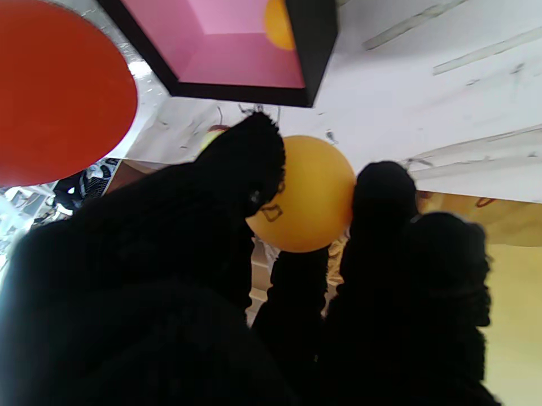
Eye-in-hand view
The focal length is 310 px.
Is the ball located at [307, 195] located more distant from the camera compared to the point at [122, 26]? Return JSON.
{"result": false}

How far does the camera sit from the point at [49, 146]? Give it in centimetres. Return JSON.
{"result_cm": 24.3}

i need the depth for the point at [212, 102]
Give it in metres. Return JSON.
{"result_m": 0.396}

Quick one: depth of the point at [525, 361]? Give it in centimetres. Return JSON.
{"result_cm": 35.5}

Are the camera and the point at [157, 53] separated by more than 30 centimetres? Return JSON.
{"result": false}

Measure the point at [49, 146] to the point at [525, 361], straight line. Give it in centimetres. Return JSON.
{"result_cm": 53.5}

